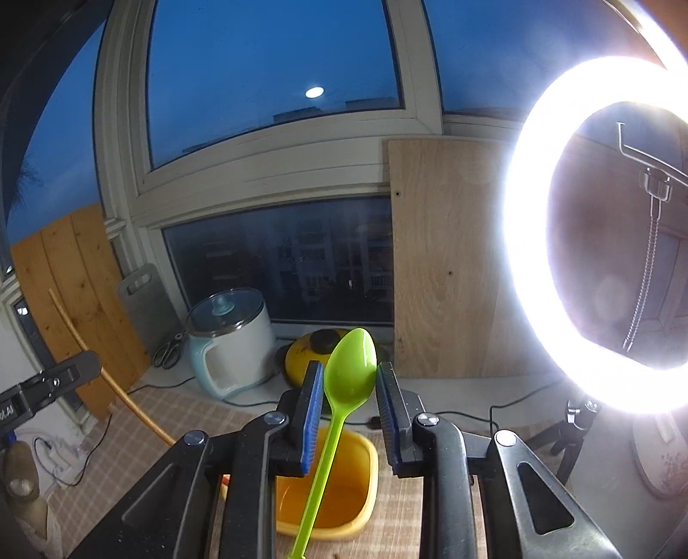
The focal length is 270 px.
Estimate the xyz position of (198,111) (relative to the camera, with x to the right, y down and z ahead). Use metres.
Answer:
(-0.311, -0.394, 0.387)

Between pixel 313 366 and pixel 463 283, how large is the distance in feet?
1.12

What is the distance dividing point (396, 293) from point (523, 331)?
246mm

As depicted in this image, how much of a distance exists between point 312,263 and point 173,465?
51.3 centimetres

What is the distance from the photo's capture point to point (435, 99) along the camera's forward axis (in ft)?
1.00

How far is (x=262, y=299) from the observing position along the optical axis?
1.605ft

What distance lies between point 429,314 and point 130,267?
0.74 metres

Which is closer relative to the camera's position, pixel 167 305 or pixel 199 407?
pixel 199 407

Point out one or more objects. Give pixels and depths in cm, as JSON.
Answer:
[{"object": "yellow tub", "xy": [345, 494], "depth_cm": 28.5}, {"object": "green plastic spoon", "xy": [351, 369], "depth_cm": 11.8}]

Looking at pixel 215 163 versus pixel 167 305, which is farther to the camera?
pixel 167 305

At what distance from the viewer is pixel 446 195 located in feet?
1.13

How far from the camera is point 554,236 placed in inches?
5.47

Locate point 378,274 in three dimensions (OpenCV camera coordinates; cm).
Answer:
(6.5, -4.7, 53.4)

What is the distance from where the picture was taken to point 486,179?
0.32 metres

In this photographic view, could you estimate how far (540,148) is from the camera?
0.12 metres

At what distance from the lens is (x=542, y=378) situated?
0.41 metres

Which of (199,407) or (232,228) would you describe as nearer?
(199,407)

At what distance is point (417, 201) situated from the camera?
1.176 feet
